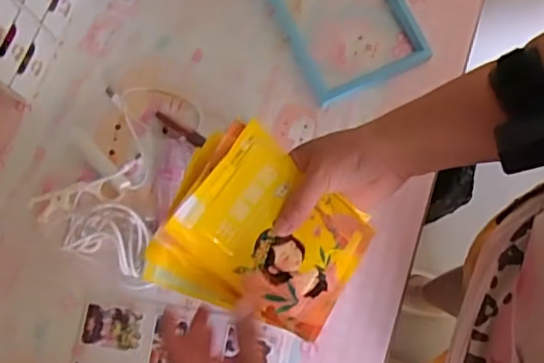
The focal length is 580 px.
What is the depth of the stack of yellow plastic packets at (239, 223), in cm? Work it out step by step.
Edge pixels: (179, 184), (355, 270)
Physical size ~ 16.9 cm
Size in pixels = sqrt((355 - 179)**2 + (270 - 184)**2) = 196 px
Depth = focal length * physical size / size in pixels = 580 * 16.9 / 196 = 50.0 cm
